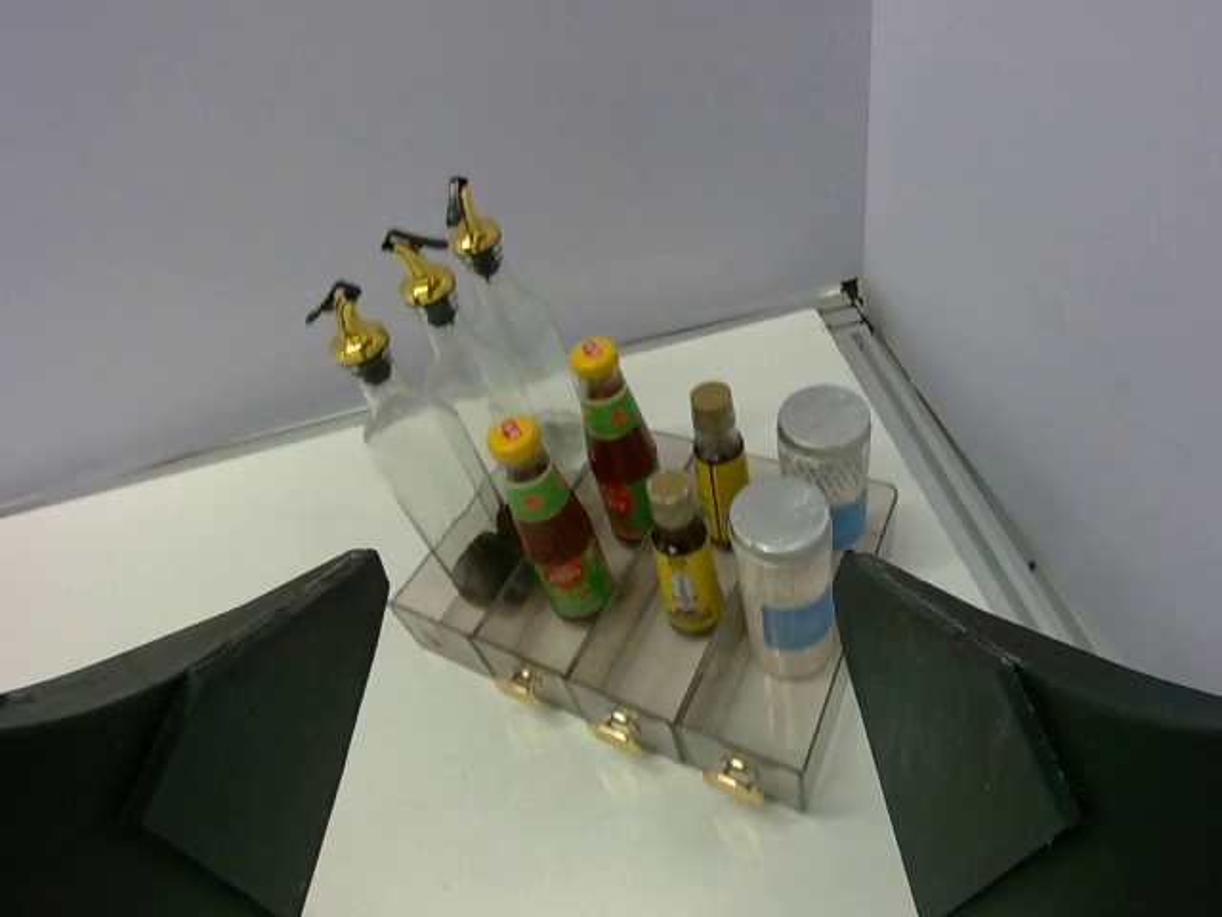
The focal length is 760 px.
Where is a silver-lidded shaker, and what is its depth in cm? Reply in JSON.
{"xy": [821, 419], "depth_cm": 47.1}
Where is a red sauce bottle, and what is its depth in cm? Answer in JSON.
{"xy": [621, 447], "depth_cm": 53.7}
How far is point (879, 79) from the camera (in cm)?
64.2
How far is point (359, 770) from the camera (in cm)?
53.8
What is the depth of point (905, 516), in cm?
58.6
